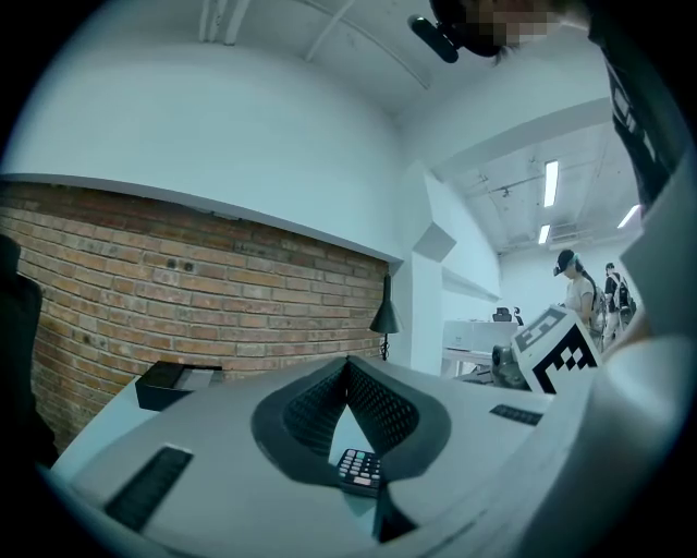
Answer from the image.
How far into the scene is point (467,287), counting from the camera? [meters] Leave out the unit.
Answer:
2.063
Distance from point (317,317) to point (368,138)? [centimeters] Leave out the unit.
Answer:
122.2
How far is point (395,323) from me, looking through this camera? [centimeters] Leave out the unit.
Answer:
60.7
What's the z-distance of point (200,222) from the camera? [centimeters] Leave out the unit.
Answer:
48.6
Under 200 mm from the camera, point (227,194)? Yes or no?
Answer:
No
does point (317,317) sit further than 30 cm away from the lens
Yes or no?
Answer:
Yes
